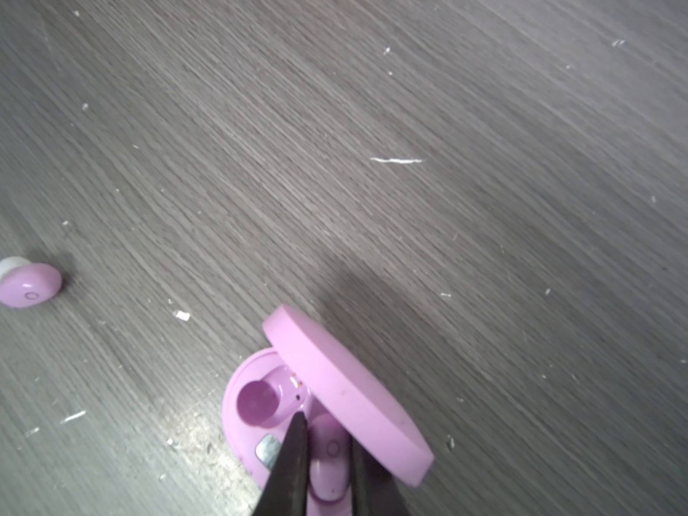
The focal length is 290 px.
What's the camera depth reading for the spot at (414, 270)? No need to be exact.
approximately 13 cm
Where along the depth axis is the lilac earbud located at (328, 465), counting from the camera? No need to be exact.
approximately 7 cm
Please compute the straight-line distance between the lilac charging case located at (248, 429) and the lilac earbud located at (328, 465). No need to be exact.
approximately 4 cm
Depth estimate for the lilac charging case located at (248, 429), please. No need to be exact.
approximately 10 cm
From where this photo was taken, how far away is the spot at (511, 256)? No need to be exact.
approximately 13 cm
